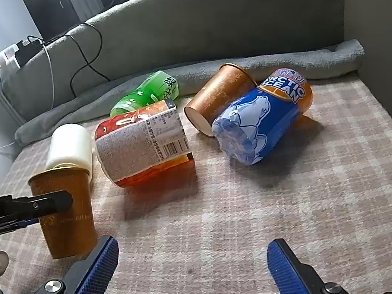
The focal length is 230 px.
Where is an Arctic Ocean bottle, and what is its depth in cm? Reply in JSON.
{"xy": [258, 120], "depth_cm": 20.7}
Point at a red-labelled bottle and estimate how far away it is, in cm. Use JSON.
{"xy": [144, 144], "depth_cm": 22.8}
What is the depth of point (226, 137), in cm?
22.9
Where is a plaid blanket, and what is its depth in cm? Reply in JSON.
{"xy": [319, 213], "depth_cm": 18.4}
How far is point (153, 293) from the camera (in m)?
0.19
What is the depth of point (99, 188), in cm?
30.7
